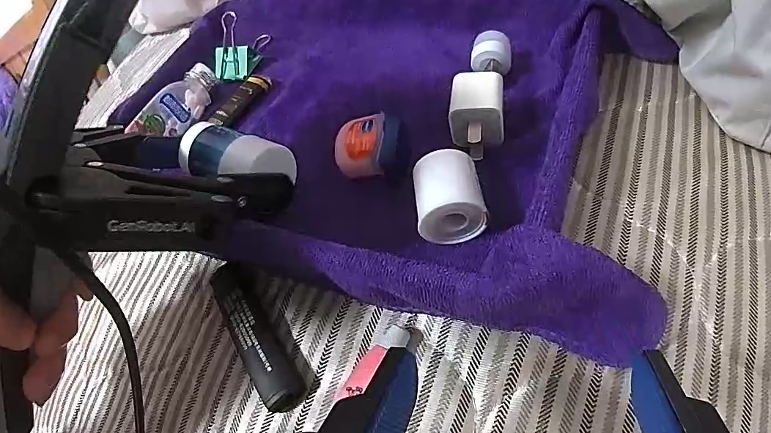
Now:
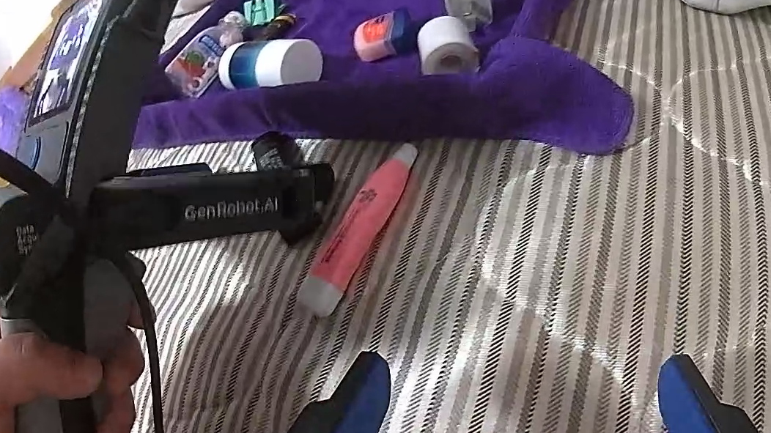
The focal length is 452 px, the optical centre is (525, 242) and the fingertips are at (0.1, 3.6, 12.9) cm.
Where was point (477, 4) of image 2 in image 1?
[487, 125]
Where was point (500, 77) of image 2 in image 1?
[520, 291]
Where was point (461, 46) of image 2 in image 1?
[467, 205]
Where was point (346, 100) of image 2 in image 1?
[328, 264]
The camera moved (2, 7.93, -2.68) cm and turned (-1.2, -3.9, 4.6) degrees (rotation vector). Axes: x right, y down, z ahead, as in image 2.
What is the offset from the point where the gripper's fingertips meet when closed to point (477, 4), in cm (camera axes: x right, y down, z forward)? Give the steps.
In image 1: (487, 125)
Lens distortion: too large to triangulate
Depth by eye ≈ 23.8 cm
Right of the camera ≈ -2.8 cm
Down from the camera ≈ -14.0 cm
From the fingertips = (right, down, depth) - fingertips = (-2.8, -14.0, 23.8) - (0.1, 3.6, 12.9) = (-2.9, -17.6, 10.9) cm
Between the fingers? no
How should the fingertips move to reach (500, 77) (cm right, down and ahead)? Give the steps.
In image 1: (520, 291)
Lens distortion: small
Without the rotation = (520, 291) rotated by (1.2, 3.9, -4.6) degrees = (554, 281)
Shift in y = 281 - 77 = 204 px
Pixels from centre = 281 - 242 = 39 px
Depth = (focal length × move down - pixels from centre × move ahead) / shift = (452 × 7.93 - 39 × (-2.68)) / 204 = (3584.36 - (-104.52)) / 204 = 3688.88 / 204 = 18.1 cm
Right of the camera ≈ -1.1 cm
Down from the camera ≈ -6.9 cm
From the fingertips = (right, down, depth) - fingertips = (-1.1, -6.9, 18.1) - (0.1, 3.6, 12.9) = (-1.2, -10.5, 5.2) cm
Between the fingers? no
